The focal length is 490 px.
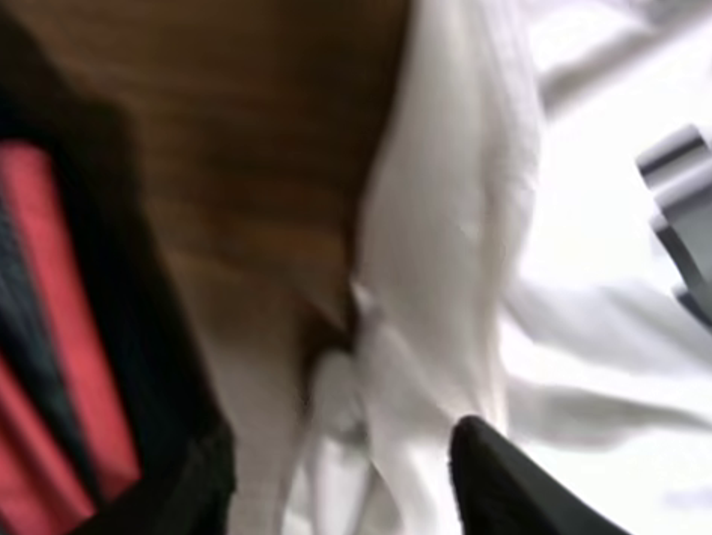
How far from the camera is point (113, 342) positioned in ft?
0.428

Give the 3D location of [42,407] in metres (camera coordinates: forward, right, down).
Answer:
(0.112, -0.074, 0.033)

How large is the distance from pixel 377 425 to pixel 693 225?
144 mm

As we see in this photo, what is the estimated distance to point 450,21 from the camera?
0.568 ft

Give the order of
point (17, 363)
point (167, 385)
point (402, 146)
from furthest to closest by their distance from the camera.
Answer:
1. point (402, 146)
2. point (167, 385)
3. point (17, 363)

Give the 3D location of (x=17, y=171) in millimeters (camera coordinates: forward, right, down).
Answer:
(108, -77, -22)

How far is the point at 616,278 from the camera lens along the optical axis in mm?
189

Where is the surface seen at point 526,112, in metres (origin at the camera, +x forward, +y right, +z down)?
(0.178, 0.061, -0.056)

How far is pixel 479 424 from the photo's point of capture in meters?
0.087

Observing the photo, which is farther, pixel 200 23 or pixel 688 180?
pixel 688 180

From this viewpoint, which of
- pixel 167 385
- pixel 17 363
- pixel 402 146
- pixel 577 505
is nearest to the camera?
pixel 577 505

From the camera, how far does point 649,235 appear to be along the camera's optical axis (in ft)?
0.620

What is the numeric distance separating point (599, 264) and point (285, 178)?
123mm

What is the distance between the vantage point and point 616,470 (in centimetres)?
19.2

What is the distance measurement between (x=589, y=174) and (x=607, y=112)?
2.4 centimetres

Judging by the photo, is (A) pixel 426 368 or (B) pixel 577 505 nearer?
(B) pixel 577 505

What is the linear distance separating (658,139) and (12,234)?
0.696 ft

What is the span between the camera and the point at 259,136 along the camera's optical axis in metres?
0.168

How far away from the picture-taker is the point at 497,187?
178mm

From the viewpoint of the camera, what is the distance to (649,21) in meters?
0.184

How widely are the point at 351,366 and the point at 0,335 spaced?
10.6cm

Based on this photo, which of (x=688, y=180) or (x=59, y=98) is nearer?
(x=59, y=98)

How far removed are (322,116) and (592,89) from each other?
100mm
